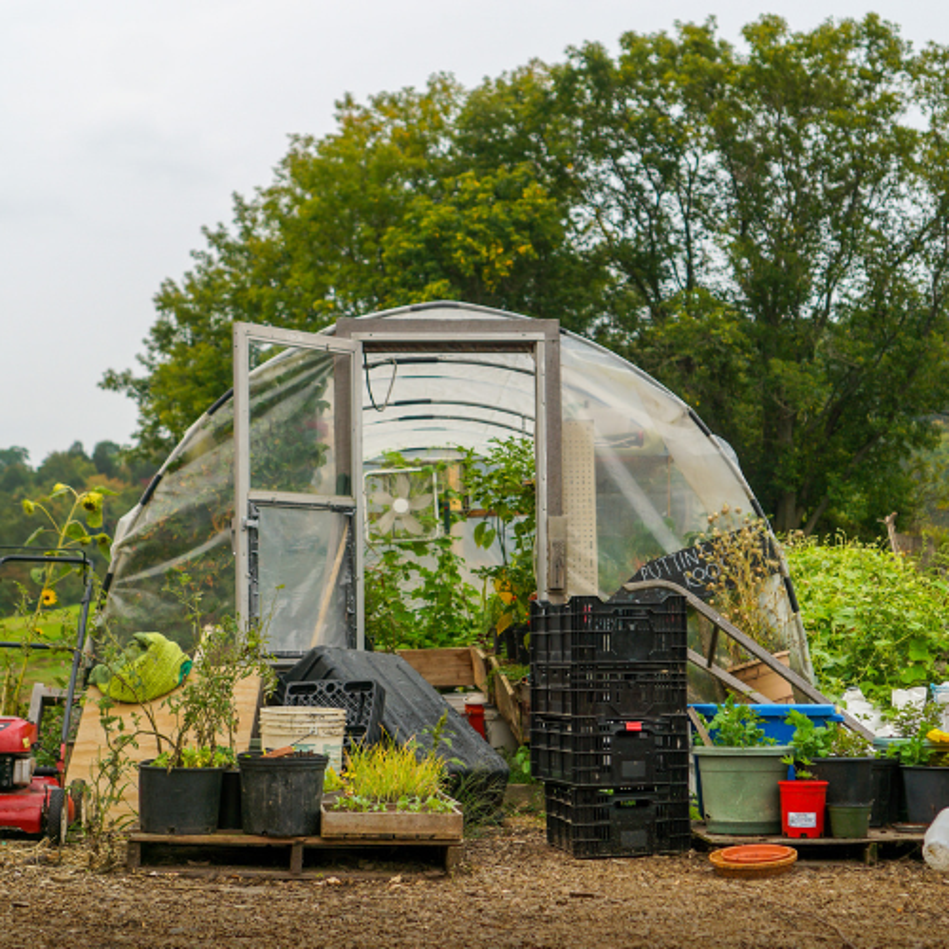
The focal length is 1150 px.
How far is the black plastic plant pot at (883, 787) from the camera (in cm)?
531.6
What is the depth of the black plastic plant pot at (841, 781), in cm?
498.8
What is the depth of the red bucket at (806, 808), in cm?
495.3
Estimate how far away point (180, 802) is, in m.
4.617
